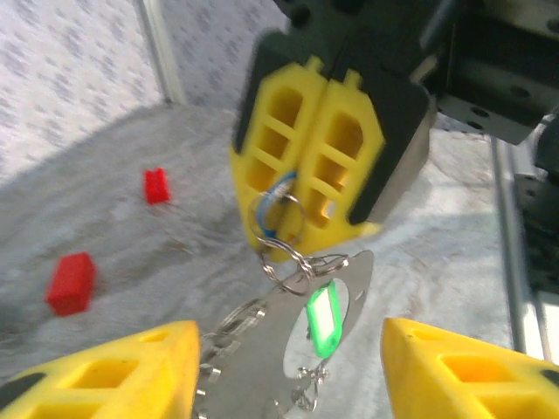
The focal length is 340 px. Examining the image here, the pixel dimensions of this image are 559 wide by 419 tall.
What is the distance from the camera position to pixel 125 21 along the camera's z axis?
72.6 centimetres

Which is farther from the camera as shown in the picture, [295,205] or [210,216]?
[210,216]

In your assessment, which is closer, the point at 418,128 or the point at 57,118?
the point at 418,128

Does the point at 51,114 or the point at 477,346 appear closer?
the point at 477,346

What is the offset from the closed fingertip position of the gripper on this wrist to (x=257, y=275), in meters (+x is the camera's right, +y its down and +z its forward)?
(-0.030, 0.034, 0.272)

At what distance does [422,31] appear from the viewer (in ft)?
0.254

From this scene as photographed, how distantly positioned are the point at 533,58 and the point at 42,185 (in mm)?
644

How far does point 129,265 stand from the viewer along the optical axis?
1.279ft

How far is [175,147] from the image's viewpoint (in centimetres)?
61.6

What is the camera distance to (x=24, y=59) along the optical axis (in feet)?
1.849

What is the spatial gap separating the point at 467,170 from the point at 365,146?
18.52 inches

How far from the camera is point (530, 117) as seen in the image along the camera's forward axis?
102 mm

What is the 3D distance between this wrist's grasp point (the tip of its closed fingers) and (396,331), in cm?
2.8

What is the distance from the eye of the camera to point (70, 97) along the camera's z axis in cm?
64.4

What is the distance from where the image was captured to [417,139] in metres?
0.087

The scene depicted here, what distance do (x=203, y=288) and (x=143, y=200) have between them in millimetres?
202

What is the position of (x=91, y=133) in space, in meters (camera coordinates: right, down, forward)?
(-0.390, -0.154, 0.689)

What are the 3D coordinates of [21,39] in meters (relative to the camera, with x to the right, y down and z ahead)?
(-0.429, -0.279, 0.555)

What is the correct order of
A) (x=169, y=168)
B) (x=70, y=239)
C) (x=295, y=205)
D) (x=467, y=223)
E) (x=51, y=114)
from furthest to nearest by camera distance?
(x=51, y=114) > (x=169, y=168) > (x=70, y=239) > (x=467, y=223) > (x=295, y=205)

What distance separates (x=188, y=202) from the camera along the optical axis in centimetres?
47.9

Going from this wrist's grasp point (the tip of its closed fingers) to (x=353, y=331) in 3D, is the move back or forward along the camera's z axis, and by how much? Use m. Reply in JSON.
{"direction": "forward", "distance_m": 0.212}

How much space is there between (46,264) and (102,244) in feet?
0.208

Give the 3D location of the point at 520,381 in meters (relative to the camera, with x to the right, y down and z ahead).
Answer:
(0.042, 0.031, 0.061)

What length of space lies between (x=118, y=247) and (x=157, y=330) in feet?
1.226

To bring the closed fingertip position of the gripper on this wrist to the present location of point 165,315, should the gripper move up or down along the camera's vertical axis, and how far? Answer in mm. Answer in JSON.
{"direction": "down", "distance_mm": 68}

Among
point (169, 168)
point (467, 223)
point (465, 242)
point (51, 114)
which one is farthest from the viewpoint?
point (51, 114)

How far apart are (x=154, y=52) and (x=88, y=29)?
6.46 inches
